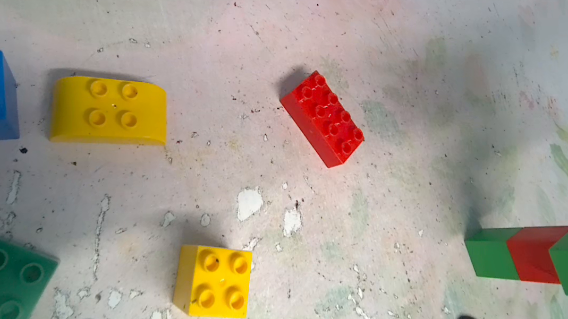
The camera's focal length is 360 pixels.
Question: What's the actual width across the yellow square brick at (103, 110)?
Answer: 3.4 centimetres

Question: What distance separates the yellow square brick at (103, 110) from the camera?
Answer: 20.0 centimetres

